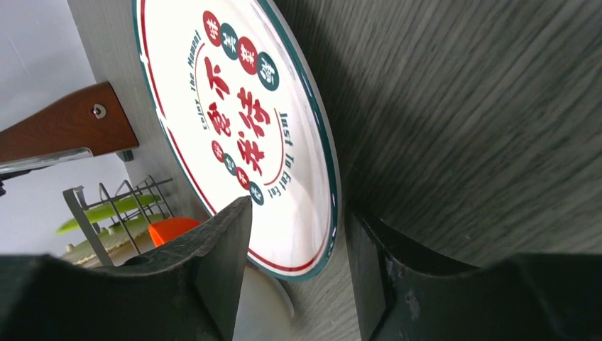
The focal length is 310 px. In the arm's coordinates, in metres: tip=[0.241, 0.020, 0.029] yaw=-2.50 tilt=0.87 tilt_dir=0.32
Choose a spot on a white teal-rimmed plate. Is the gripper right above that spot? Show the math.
White teal-rimmed plate: pixel (233, 89)
Spot straight below the gripper: (312, 197)
Error right in the image ≈ -0.071 m
Error up in the image ≈ 0.035 m
Image right, in the arm's axes = (cos(yaw), sin(yaw)) = (cos(-2.50), sin(-2.50)) = (-0.801, -0.598)
Image up, in the arm's axes = (-sin(yaw), cos(yaw)) = (0.598, -0.801)
Move = error right * image right + error up * image up = -0.071 * (-0.801, -0.598) + 0.035 * (0.598, -0.801) = (0.078, 0.014) m
New position = tip + move = (0.241, 0.020) + (0.078, 0.014) = (0.319, 0.034) m
Length of the move = sqrt(0.078^2 + 0.014^2) = 0.079 m
Lined up (within 0.02 m)? 0.079 >= 0.02, so no
